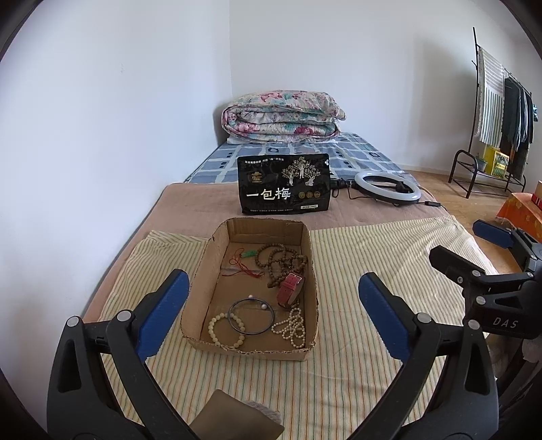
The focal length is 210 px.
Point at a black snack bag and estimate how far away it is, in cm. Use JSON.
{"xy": [275, 183], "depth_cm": 52.5}
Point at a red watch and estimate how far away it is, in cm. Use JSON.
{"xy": [290, 287], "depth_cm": 28.3}
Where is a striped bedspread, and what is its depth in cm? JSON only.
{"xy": [364, 370], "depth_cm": 20.8}
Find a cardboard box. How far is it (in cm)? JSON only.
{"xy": [213, 292], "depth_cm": 33.6}
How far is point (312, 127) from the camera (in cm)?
117.9
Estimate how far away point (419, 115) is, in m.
1.432
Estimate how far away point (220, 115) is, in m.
1.239
